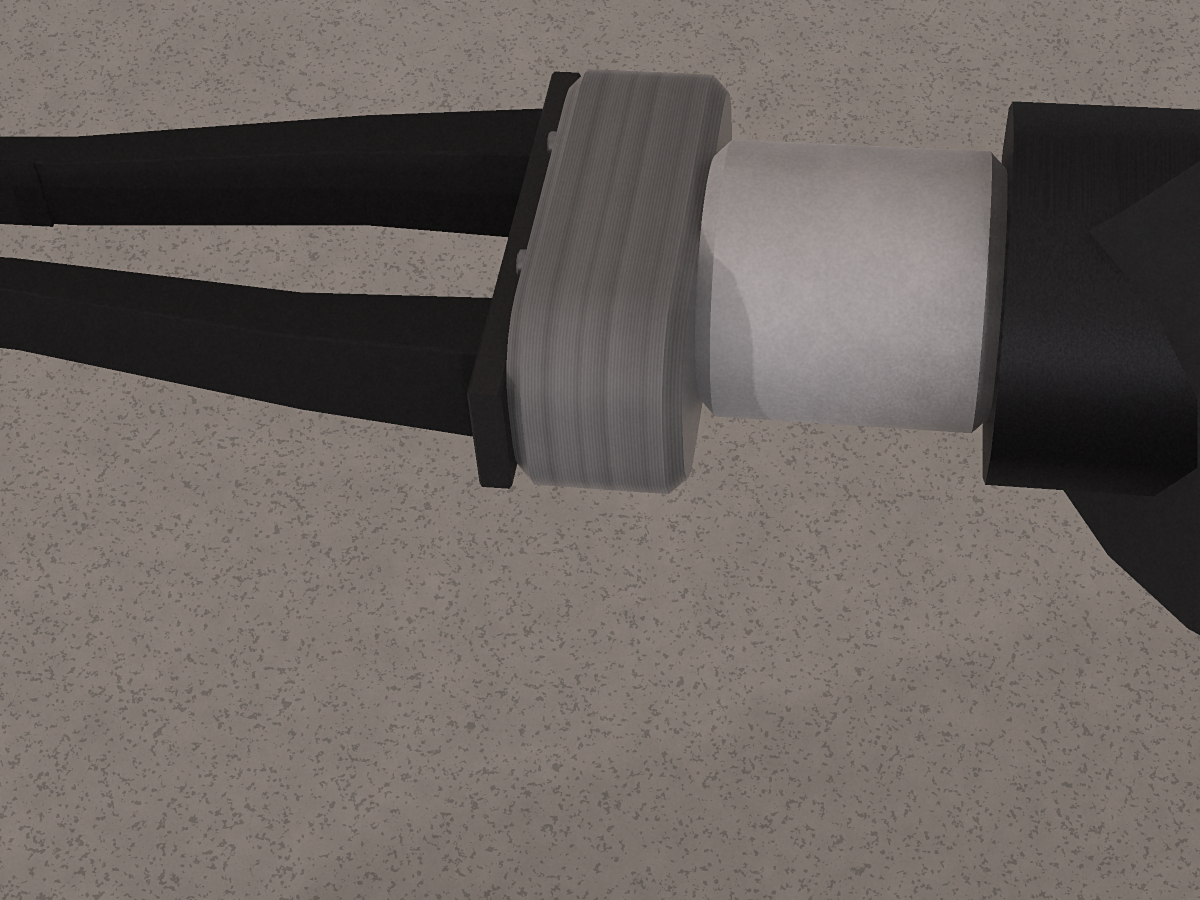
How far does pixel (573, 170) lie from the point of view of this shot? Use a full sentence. Seen from the camera, pixel (573, 170) lies at a depth of 0.386 metres.
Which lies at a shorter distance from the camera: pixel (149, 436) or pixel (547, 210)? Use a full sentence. Of pixel (547, 210) and pixel (149, 436), the one nearer the lens is pixel (547, 210).
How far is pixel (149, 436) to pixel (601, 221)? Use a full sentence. In the real scene, pixel (149, 436) and pixel (601, 221) are separated by 1.520 metres, point to point.
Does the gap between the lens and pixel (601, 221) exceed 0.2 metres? Yes.
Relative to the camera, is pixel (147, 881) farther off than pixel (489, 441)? Yes.
